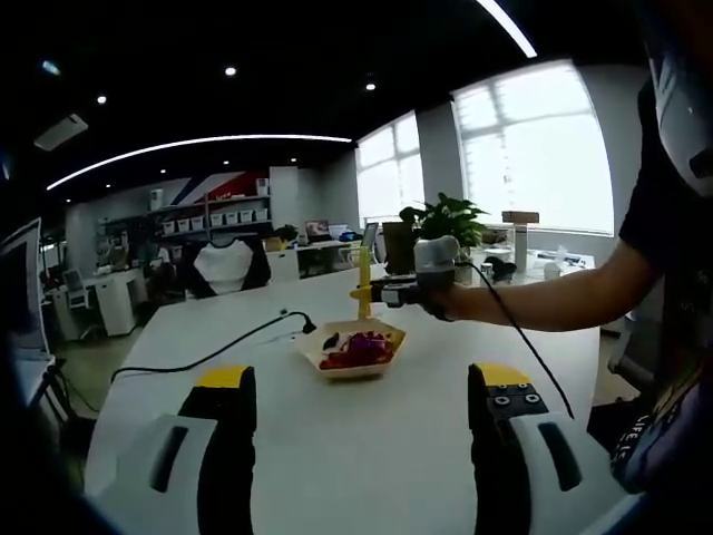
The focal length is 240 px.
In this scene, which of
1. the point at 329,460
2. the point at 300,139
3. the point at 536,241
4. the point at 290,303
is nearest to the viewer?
the point at 329,460

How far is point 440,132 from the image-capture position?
7.979 feet

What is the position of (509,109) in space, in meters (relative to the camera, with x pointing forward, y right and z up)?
(1.657, 1.519, 1.603)

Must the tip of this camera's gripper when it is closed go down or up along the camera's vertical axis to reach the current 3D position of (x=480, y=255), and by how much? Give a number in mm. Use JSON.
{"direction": "up", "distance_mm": 110}

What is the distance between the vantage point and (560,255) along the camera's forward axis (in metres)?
0.974

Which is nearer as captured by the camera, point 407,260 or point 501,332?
point 501,332

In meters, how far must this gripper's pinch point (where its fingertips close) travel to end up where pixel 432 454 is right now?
0.197

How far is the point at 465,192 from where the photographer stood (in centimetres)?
238.5

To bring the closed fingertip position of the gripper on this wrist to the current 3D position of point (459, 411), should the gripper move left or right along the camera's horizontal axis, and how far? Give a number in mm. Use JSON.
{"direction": "right", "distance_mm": 135}

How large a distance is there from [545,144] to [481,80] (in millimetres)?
975

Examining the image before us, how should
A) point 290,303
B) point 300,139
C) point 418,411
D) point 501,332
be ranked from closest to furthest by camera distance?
point 418,411 < point 501,332 < point 290,303 < point 300,139

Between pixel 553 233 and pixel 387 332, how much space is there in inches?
84.26

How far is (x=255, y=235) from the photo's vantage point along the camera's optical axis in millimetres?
1129

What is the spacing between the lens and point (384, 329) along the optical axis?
493 mm

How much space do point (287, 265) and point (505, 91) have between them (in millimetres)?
3250

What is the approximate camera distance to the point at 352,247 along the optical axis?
3.015m

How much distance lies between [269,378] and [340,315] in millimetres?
309

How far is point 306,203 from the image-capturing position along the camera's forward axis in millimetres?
5052

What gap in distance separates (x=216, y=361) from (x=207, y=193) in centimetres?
475.2

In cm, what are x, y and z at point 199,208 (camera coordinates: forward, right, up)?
(394.0, -340.8, 117.4)

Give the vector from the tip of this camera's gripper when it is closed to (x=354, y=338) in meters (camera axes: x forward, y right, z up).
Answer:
(0.299, -0.012, -0.086)

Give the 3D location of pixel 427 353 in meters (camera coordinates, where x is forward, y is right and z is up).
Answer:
(0.419, 0.125, -0.172)

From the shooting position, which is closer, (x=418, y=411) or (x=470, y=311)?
(x=418, y=411)

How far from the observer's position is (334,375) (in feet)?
1.154

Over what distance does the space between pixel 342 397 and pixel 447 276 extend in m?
0.244

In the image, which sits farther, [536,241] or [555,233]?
[536,241]

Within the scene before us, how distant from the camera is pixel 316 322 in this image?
2.004ft
